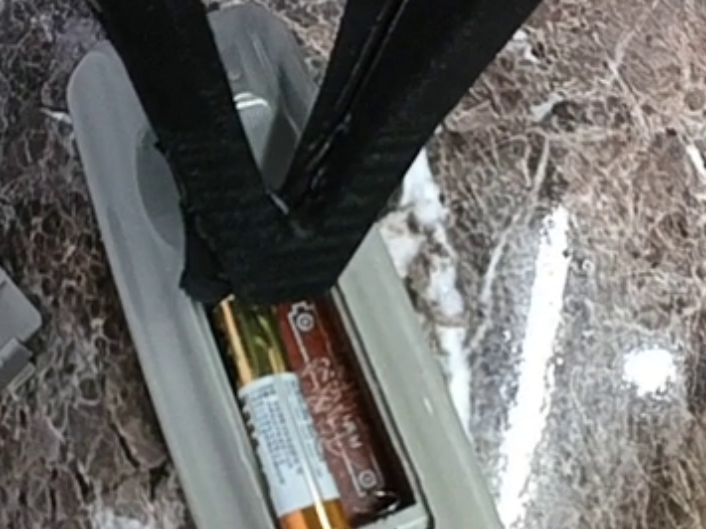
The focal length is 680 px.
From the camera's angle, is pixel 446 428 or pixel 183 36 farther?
pixel 446 428

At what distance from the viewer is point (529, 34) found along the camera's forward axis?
16.2 centimetres

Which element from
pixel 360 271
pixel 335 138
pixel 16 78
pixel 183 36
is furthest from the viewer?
pixel 16 78

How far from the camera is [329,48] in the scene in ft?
0.508

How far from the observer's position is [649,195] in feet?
0.498

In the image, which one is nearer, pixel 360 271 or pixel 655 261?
pixel 360 271

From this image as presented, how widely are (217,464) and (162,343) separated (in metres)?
0.023

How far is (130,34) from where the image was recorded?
6.4 centimetres

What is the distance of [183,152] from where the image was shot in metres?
0.079

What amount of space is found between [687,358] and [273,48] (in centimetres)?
11.1

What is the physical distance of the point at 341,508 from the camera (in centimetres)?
10.2

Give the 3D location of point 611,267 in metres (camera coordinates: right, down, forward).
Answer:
(0.058, 0.001, 0.145)

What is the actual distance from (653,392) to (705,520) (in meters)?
0.032

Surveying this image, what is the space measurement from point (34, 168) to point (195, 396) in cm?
6.8

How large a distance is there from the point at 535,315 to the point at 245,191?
0.077 meters

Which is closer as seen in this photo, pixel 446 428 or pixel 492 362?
pixel 446 428

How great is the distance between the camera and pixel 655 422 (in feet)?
0.443

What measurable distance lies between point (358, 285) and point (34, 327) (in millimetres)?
65

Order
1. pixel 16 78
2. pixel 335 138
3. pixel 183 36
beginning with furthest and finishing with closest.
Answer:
1. pixel 16 78
2. pixel 335 138
3. pixel 183 36

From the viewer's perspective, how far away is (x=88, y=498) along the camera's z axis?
0.119m

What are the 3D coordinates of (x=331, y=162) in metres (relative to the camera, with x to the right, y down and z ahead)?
(-0.003, -0.014, 0.095)

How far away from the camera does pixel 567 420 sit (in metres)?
0.133

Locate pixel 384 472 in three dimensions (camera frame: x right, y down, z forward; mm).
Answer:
(5, 34, 109)
